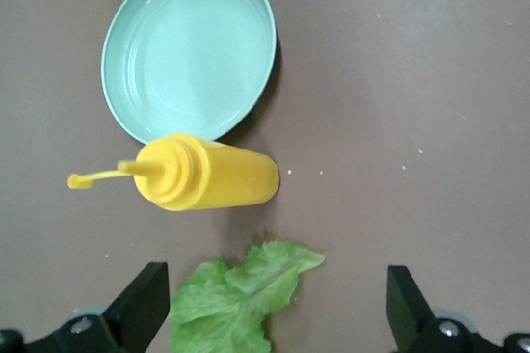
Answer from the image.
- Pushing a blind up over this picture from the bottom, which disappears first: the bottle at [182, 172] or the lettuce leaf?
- The lettuce leaf.
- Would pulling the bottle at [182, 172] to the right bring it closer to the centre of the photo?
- Yes.
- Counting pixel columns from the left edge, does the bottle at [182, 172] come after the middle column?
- No.
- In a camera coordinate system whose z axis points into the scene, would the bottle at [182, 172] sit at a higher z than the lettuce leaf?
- No.
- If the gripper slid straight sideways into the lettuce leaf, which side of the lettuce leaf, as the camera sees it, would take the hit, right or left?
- Right.
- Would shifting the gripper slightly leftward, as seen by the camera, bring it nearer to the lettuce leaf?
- Yes.
